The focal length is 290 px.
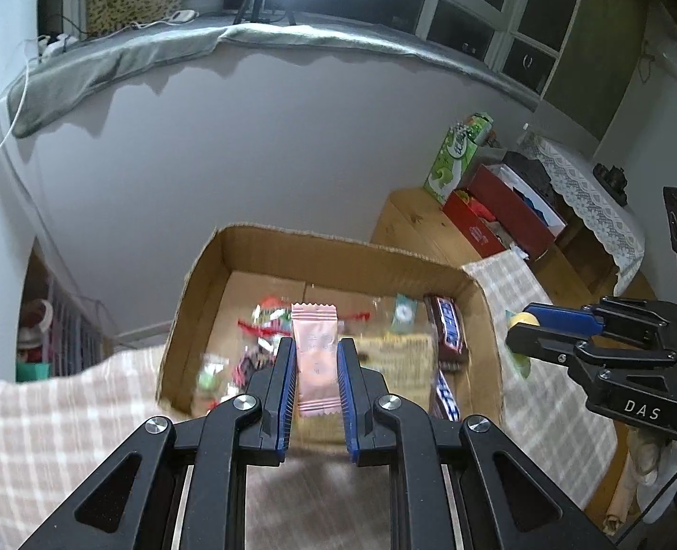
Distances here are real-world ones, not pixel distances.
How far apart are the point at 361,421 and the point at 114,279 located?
0.791 m

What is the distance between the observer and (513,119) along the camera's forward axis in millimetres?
825

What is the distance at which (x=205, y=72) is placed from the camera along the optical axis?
1.192 ft

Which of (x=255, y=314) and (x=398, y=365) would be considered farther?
(x=255, y=314)

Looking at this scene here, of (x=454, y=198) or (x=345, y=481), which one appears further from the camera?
(x=454, y=198)

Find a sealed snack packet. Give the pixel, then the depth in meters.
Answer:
(314,359), 0.116 meters

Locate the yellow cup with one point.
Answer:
(525, 320)

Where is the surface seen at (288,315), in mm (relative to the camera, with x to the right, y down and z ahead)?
(-43, 35, 244)

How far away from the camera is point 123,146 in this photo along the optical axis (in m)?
0.382

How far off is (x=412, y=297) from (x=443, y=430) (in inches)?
9.44

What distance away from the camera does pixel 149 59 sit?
285mm

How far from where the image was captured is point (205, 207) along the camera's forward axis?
0.595 m

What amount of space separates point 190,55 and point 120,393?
479mm

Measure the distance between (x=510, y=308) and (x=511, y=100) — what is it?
0.837 m

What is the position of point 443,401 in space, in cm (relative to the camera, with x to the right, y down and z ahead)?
(9.2, 10.8, 22.3)

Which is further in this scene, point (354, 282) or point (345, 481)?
point (354, 282)

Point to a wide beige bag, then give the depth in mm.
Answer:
[394, 359], 201 mm

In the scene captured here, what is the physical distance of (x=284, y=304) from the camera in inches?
10.45

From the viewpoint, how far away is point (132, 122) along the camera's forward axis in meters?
0.359

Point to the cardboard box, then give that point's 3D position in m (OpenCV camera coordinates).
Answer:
(200, 288), at (-0.112, 0.012, 0.218)

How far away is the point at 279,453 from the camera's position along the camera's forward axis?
67 mm
